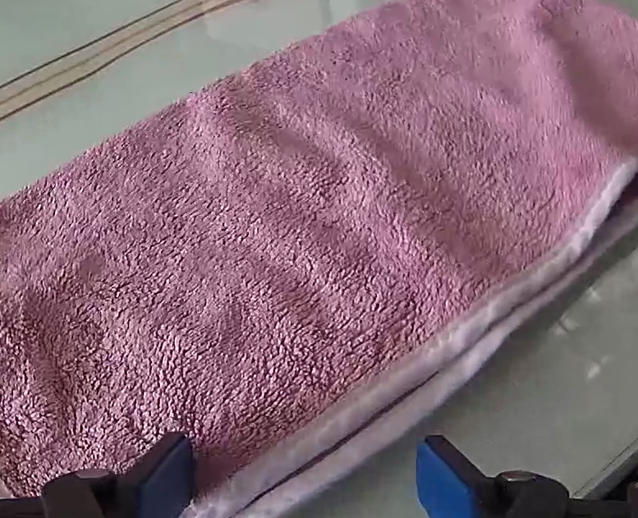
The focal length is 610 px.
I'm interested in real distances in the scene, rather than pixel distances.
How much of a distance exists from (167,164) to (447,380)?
13.6 cm

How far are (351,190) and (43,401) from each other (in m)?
0.125

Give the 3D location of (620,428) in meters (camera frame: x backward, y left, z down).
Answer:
(-0.165, -0.090, 0.049)

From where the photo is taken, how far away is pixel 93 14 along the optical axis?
0.372 metres

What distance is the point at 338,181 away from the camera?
0.223 meters

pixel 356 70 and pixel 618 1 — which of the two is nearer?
pixel 356 70

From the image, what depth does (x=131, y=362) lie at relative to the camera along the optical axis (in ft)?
0.594

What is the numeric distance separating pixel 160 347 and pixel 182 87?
15.9 centimetres

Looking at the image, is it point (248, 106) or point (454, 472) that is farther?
point (248, 106)

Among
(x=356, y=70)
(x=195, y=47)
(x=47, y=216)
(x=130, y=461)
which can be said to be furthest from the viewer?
(x=195, y=47)

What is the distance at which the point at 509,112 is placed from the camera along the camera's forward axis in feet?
0.787

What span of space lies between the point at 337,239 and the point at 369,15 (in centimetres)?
14.5

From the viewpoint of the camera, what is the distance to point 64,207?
227 mm

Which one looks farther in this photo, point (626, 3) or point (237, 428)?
point (626, 3)

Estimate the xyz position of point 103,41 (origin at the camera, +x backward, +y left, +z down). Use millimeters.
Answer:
(-342, 127, -132)

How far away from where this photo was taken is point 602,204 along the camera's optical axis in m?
0.200

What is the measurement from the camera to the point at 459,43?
0.276 meters

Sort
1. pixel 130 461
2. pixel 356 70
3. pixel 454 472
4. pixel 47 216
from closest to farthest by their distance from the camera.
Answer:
pixel 454 472 < pixel 130 461 < pixel 47 216 < pixel 356 70

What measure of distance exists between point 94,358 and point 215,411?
4.5cm

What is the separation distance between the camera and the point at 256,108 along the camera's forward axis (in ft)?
0.833

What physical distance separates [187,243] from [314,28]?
0.553 feet

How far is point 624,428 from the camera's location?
165 mm

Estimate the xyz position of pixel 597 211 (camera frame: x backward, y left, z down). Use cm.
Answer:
(-20.0, -9.5, -1.8)
